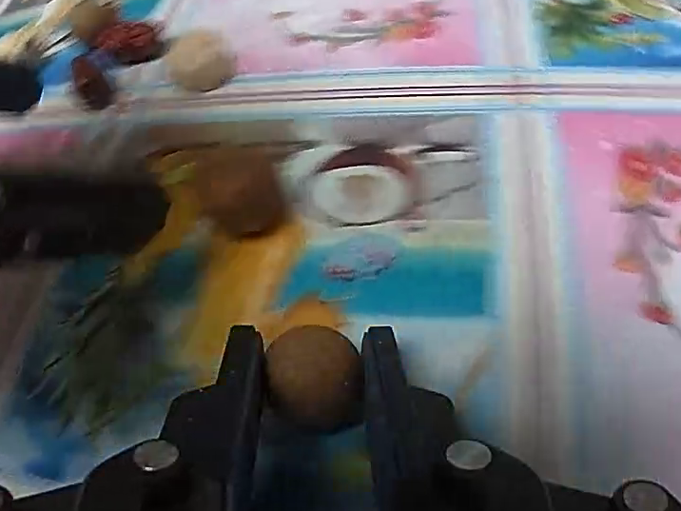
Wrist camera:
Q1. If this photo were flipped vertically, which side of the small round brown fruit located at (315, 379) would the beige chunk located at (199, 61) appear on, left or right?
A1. left

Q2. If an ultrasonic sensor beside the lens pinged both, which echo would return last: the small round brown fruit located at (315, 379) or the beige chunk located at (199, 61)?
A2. the beige chunk

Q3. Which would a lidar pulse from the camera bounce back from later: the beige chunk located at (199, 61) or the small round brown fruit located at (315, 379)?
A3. the beige chunk

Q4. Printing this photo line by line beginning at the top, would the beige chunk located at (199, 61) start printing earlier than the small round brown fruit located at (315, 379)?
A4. yes

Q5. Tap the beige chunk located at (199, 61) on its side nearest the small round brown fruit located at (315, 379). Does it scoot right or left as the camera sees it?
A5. left

